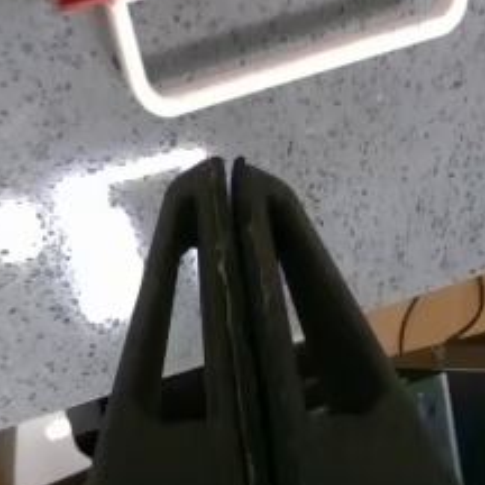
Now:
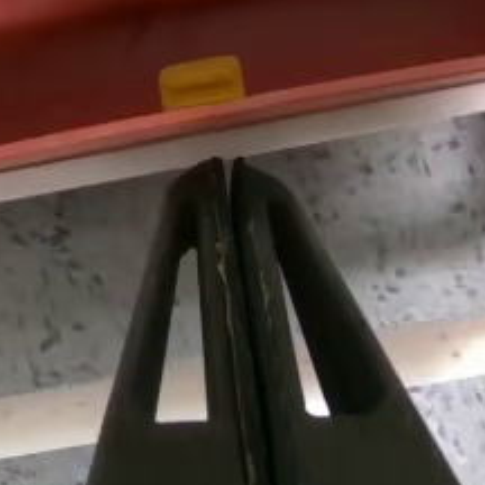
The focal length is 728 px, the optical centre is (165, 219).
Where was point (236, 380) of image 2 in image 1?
on the gripper
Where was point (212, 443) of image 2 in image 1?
on the gripper
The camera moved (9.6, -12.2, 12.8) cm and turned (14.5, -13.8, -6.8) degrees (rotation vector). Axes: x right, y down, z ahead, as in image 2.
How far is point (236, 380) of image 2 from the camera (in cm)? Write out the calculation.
In image 1: it moves with the camera, so can't triangulate
Depth ≈ 8.9 cm
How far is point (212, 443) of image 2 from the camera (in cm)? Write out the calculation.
In image 1: it moves with the camera, so can't triangulate
Depth ≈ 8.0 cm
